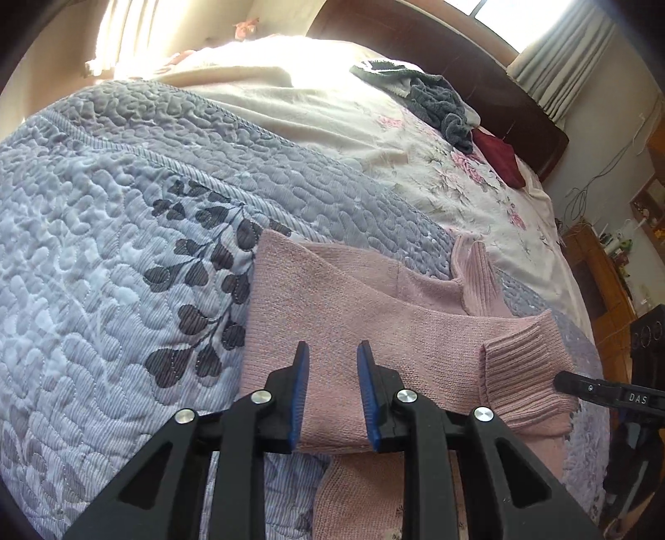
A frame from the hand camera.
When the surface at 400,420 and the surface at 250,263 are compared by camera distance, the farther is the surface at 250,263.
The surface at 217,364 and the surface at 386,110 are 743 mm apart.
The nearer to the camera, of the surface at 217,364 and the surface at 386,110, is the surface at 217,364.
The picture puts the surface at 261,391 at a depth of 80 mm.
